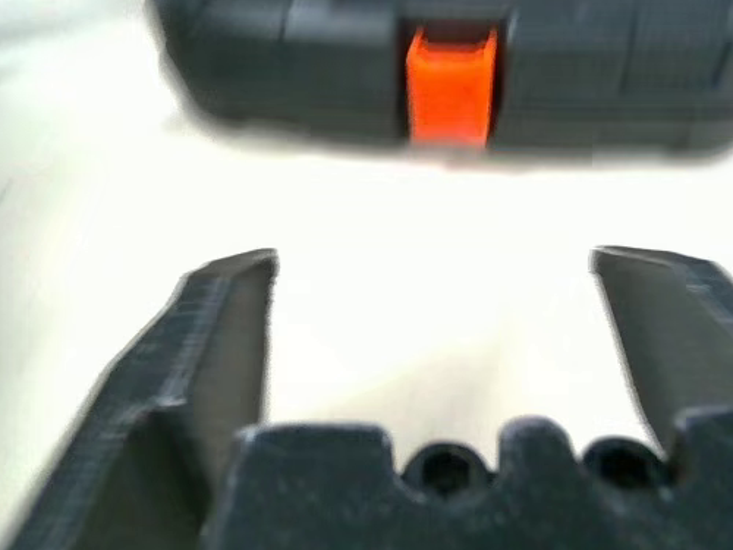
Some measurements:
**Question:** Which object lies further away from the lens, the spot at <103, 407> or the latch @ <452, 85>? Tell me briefly.
**Answer:** The latch @ <452, 85> is the farther one.

**Question:** distance between the spot at <181, 132> and the latch @ <452, 85>, in centimetres? Tell me briefly.
**Answer:** They're about 11.9 centimetres apart.

**Question:** Where along the depth axis is the spot at <392, 162>, counting from the camera, in centimetres? Tell me briefly.
**Answer:** 22.1 centimetres, roughly.

**Question:** What distance separates the spot at <478, 169> from the camera, in centimetres? Tell me briefly.
**Answer:** Depth: 21.4 centimetres.

**Question:** The spot at <431, 299> vs the spot at <323, 126>: is the first one nearer the camera? Return a boolean.
**Answer:** True

**Question:** If I'm looking through this camera, how far away is the spot at <181, 132>, in centimetres? Tell me briefly.
**Answer:** 24.2 centimetres from the camera.

**Question:** How far off is the spot at <502, 81> from whoever took this picture, in centimetres? Tell me briefly.
**Answer:** Roughly 18.8 centimetres.

